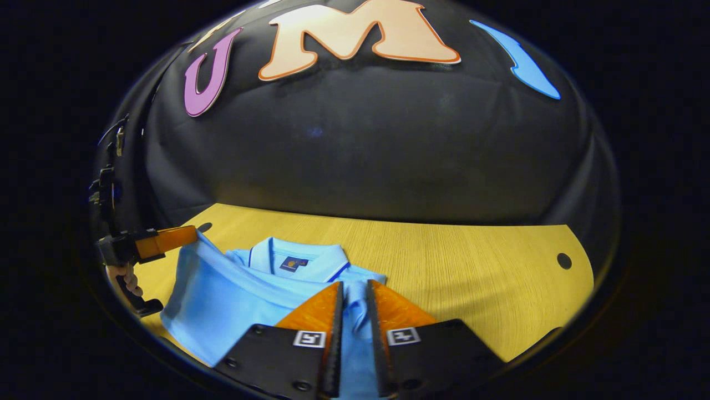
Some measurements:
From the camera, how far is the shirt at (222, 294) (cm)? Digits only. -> 17.1
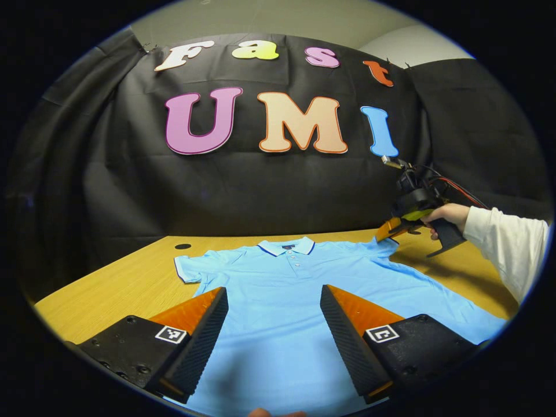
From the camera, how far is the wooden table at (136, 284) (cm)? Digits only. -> 24.5
